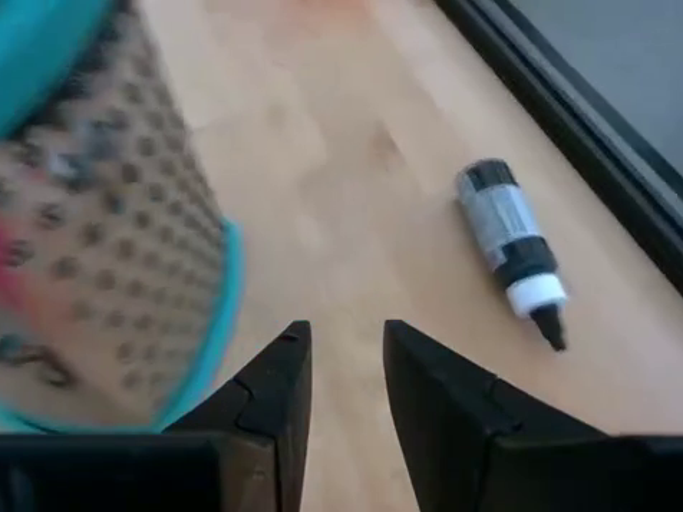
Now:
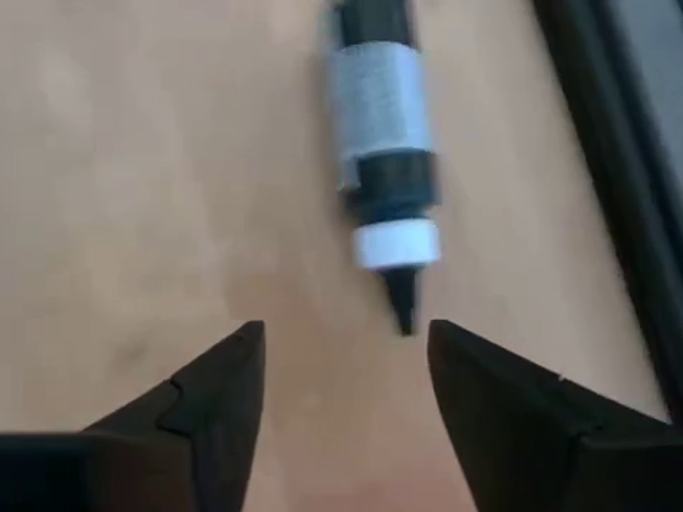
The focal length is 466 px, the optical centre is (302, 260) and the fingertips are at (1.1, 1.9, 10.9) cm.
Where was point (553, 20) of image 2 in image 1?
[597, 184]
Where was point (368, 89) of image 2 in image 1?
[498, 209]
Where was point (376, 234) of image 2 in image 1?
[521, 286]
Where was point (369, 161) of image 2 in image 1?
[508, 244]
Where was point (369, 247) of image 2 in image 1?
[519, 296]
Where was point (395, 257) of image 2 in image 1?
[539, 297]
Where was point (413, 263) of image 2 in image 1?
[553, 298]
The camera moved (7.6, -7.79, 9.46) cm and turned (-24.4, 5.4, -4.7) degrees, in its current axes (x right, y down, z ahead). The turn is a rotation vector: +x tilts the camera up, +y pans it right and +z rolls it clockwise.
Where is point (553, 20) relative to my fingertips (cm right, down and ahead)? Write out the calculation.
Same point in image 1: (597, 184)
Lens distortion: small
Corrected for the turn = (597, 184) rotated by (24.4, -5.4, 4.7) degrees = (595, -10)
Shift in x = 595 − 553 = 42 px
Pixels from centre = 595 − 302 = 293 px
Depth = (focal length × move right − pixels from centre × move ahead) ÷ shift = (466 × 7.6 − 293 × 9.46) ÷ 42 = (3541.6 − 2771.78) ÷ 42 = 769.82 ÷ 42 = 18.3 cm
Right of the camera ≈ 10.0 cm
Down from the camera ≈ -9.5 cm
From the fingertips = (right, down, depth) − fingertips = (10.0, -9.5, 18.3) − (1.1, 1.9, 10.9) = (8.9, -11.4, 7.4) cm
Between the fingers? no
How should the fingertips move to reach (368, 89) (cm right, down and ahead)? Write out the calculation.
Same point in image 1: (498, 209)
Lens distortion: small
Corrected for the turn = (498, 209) rotated by (24.4, -5.4, 4.7) degrees = (484, 8)
Shift in x = 484 − 368 = 116 px
Pixels from centre = 484 − 302 = 182 px
Depth = (focal length × move right − pixels from centre × move ahead) ÷ shift = (466 × 7.6 − 182 × 9.46) ÷ 116 = (3541.6 − 1721.72) ÷ 116 = 1819.88 ÷ 116 = 15.7 cm
Right of the camera = (x − centre x) × depth ÷ focal length = (368 − 302) × 15.7 ÷ 466 = 2.2 cm
Down from the camera = (y − centre y) × depth ÷ focal length = (89 − 260) × 15.7 ÷ 466 = -5.8 cm
From the fingertips = (right, down, depth) − fingertips = (2.2, -5.8, 15.7) − (1.1, 1.9, 10.9) = (1.1, -7.7, 4.8) cm
Between the fingers? no
